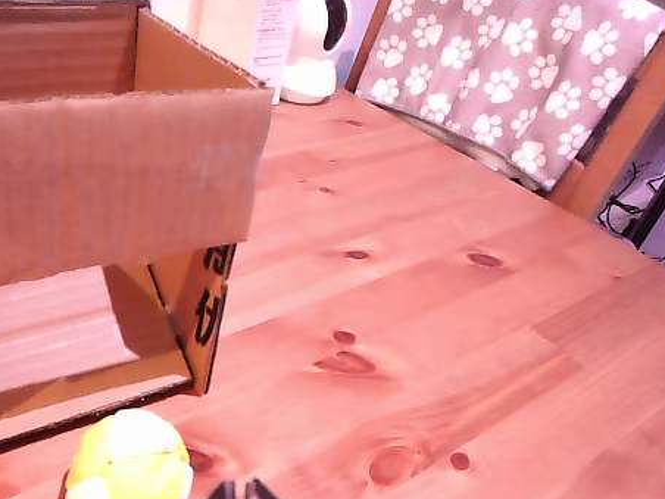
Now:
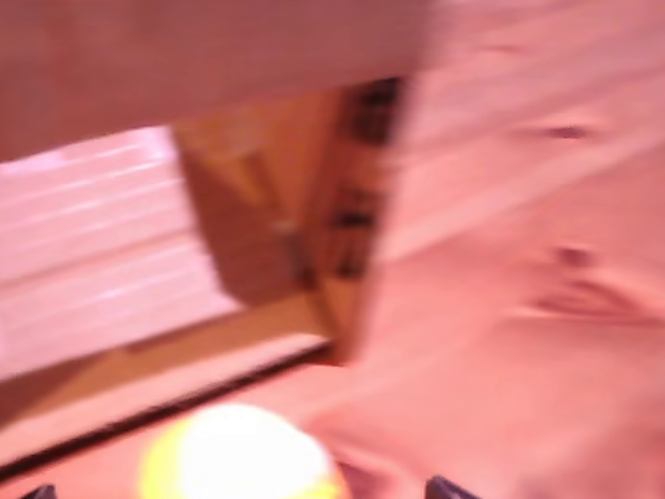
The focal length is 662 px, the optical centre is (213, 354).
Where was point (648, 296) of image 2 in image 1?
[382, 362]
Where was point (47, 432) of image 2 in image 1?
[15, 426]
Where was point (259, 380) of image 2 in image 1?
[147, 401]
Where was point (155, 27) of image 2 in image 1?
[105, 227]
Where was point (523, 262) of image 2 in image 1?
[313, 338]
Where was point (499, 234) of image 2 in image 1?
[301, 319]
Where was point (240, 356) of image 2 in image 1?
[135, 386]
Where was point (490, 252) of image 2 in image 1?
[294, 330]
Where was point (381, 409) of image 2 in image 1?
[218, 421]
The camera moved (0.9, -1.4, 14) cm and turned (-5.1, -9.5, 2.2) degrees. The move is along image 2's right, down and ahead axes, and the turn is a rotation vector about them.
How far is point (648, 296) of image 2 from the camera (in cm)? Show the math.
Match in image 1: (382, 362)
Lens distortion: small
Corrected for the turn = (382, 362) rotated by (5.1, 9.5, -2.2) degrees = (505, 292)
Parallax in x = 505 − 648 = -143 px
Pixels from centre = 505 − 213 = 292 px
Depth = (focal length × move right − pixels from centre × move ahead) ÷ parallax = (662 × 0.9 − 292 × 14) ÷ (-143) = (595.8 − 4088) ÷ (-143) = -3492.2 ÷ (-143) = 24.4 cm
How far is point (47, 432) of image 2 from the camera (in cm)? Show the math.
Match in image 1: (15, 426)
Lens distortion: small
Corrected for the turn = (15, 426) rotated by (5.1, 9.5, -2.2) degrees = (132, 370)
Parallax in x = 132 − 47 = 85 px
Pixels from centre = 132 − 213 = -81 px
Depth = (focal length × move right − pixels from centre × move ahead) ÷ parallax = (662 × 0.9 − (-81) × 14) ÷ 85 = (595.8 − (-1134)) ÷ 85 = 1729.8 ÷ 85 = 20.4 cm
